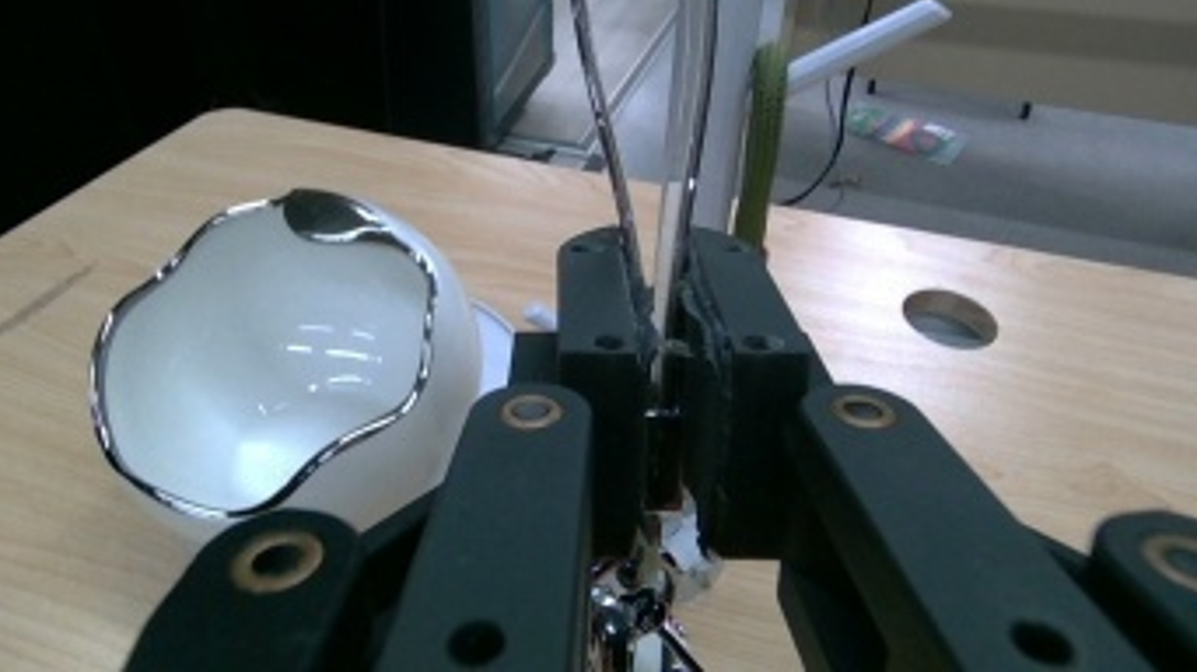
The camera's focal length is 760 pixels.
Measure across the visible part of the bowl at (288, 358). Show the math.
Physical span: about 13.5 cm
Opposite edges: (91, 374), (482, 348)
Span in pixels = sqrt((482 - 91)^2 + (374 - 348)^2) = 392 px
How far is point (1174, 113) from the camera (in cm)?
136.7
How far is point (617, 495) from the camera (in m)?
0.084
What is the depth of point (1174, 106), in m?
1.360
